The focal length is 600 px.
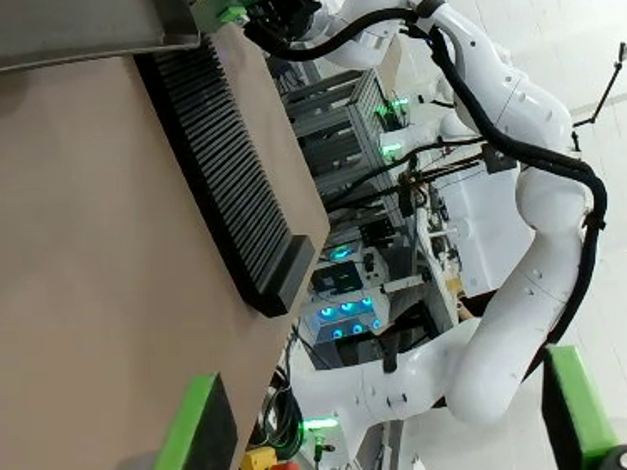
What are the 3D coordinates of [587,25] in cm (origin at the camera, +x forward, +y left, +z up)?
(372.3, -189.2, 145.2)

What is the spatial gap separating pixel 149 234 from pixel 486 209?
7.659 feet

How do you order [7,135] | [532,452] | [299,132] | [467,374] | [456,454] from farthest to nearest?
[456,454], [532,452], [299,132], [467,374], [7,135]

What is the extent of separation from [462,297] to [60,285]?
2.540 m

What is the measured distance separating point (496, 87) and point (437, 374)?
18.95 inches

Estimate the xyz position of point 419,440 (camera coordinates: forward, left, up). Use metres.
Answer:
(3.907, -0.698, -1.405)

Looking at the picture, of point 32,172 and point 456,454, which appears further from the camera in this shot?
point 456,454

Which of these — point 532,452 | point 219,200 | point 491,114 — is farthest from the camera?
point 532,452

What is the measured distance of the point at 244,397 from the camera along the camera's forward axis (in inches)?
26.33

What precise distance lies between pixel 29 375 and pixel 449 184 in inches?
99.40

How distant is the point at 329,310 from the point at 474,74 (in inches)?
79.12

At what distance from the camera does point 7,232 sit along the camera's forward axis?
16.05 inches

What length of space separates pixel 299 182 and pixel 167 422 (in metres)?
0.579

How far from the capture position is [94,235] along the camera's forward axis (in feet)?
1.653

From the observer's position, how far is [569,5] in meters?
3.691

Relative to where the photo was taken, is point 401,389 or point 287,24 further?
point 401,389

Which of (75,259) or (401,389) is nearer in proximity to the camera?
(75,259)

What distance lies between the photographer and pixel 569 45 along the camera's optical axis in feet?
12.541

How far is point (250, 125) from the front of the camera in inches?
35.19

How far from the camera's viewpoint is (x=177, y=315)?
594mm

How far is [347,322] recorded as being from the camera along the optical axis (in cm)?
278.6

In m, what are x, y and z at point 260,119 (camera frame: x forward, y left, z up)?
(0.939, 0.084, 0.182)

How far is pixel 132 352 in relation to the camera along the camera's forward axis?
1.675 ft
